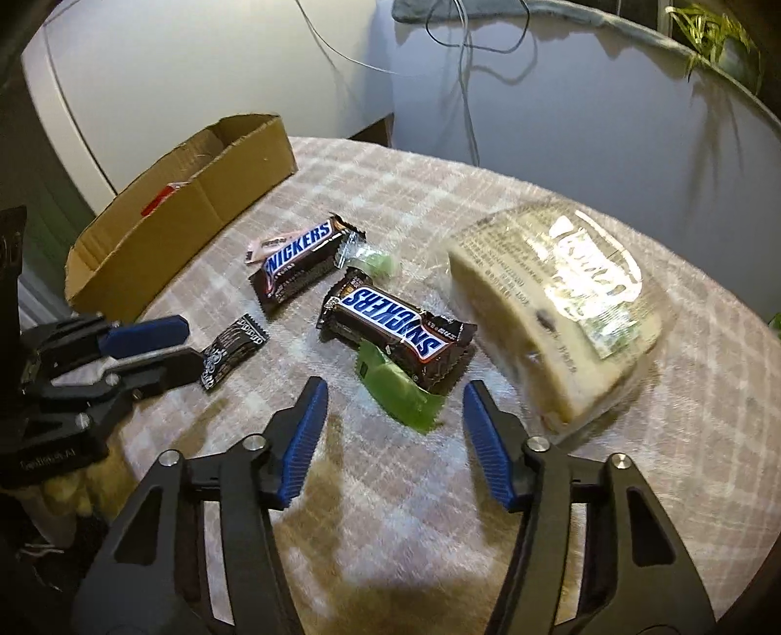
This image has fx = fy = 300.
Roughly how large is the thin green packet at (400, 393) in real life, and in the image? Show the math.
Actual size ≈ 4.6 cm
Endpoints: (356, 361), (435, 419)
Size in pixels = √((435 - 356)² + (419 - 361)²) = 98 px
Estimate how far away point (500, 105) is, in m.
0.481
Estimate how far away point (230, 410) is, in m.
0.140
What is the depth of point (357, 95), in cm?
53.1
